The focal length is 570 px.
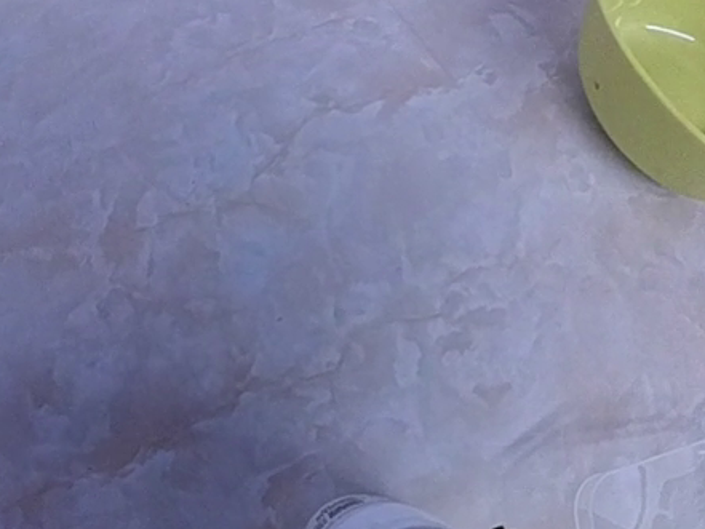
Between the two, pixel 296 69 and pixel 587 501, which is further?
pixel 296 69

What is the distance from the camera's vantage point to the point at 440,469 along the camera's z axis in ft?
0.498

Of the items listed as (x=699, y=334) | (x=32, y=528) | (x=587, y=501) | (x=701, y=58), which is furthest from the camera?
(x=701, y=58)

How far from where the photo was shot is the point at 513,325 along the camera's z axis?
0.553 feet

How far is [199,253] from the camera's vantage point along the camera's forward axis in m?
0.165

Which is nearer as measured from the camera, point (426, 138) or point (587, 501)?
point (587, 501)

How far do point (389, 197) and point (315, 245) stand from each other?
0.029m

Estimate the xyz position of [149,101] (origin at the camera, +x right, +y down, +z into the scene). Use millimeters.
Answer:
(-70, -56, 180)

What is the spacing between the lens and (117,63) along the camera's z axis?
7.27 inches

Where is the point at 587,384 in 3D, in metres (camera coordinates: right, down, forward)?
(0.074, 0.037, 0.165)

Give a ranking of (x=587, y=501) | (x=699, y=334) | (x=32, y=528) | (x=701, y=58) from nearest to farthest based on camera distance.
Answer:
(x=32, y=528)
(x=587, y=501)
(x=699, y=334)
(x=701, y=58)

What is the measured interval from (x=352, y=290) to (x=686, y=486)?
0.429 feet

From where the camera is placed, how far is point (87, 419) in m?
0.145

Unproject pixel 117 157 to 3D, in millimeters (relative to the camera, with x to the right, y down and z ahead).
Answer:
(-77, -35, 172)

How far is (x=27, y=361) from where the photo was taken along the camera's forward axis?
0.484ft

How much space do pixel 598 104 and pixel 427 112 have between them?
0.198 feet

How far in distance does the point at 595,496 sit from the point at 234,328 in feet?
0.397

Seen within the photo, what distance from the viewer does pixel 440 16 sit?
0.683ft

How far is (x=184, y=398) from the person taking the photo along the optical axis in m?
0.150

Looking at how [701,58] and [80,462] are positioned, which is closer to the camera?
[80,462]

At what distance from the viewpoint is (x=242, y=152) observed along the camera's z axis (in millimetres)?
178

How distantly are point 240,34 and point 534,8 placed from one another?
12.4 centimetres

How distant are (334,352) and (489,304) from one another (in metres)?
0.050
